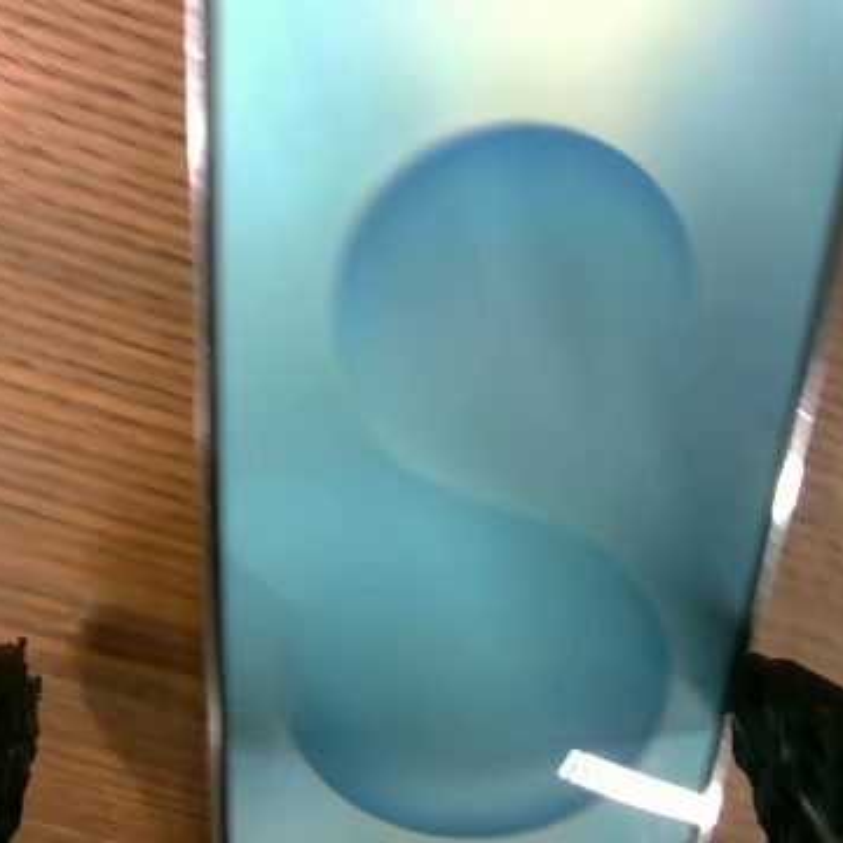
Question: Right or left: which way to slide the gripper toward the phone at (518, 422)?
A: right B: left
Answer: A

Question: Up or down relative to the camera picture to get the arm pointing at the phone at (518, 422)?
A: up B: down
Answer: A

